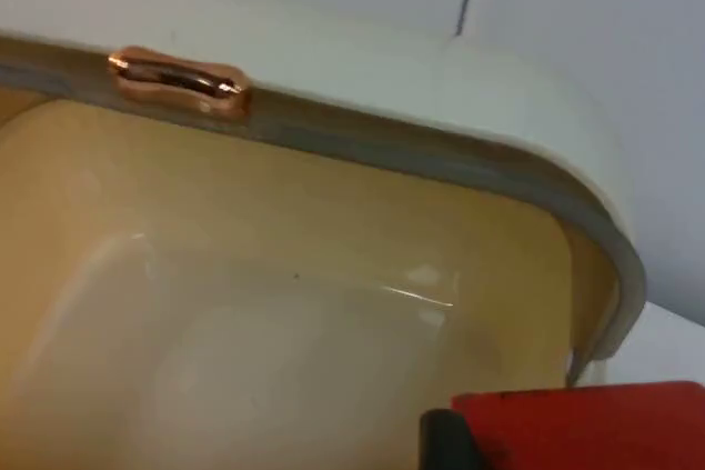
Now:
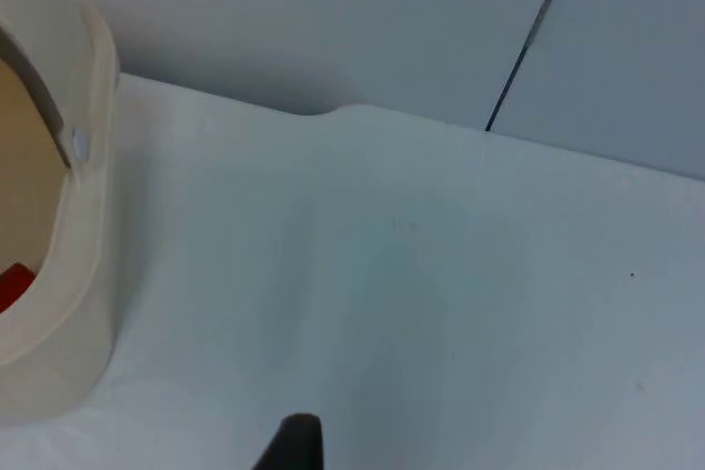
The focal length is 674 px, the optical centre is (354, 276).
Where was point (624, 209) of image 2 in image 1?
out of view
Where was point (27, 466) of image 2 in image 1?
out of view
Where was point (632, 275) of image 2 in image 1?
out of view
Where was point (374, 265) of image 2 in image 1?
out of view
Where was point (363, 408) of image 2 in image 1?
out of view
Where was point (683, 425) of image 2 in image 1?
out of view
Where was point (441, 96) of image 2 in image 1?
out of view
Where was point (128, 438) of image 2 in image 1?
out of view
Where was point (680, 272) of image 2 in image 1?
out of view
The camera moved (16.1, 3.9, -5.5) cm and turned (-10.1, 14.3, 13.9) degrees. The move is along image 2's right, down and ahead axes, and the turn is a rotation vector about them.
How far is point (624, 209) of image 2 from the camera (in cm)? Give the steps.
Same point in image 1: out of view, so can't triangulate
Estimated depth ≈ 58.0 cm
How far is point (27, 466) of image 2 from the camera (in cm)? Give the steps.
Same point in image 1: out of view, so can't triangulate
Estimated depth ≈ 41.8 cm
